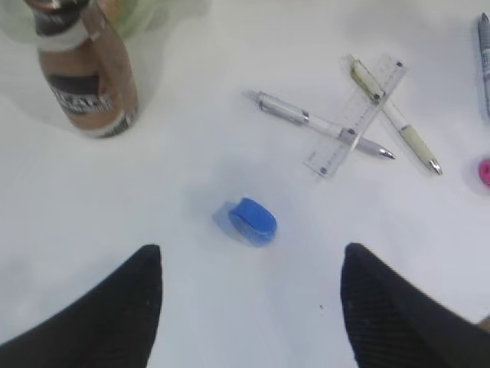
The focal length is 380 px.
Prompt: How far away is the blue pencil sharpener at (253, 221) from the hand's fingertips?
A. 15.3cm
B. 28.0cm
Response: A.

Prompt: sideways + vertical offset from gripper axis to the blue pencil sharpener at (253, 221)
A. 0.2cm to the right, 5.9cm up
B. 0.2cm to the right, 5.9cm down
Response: B.

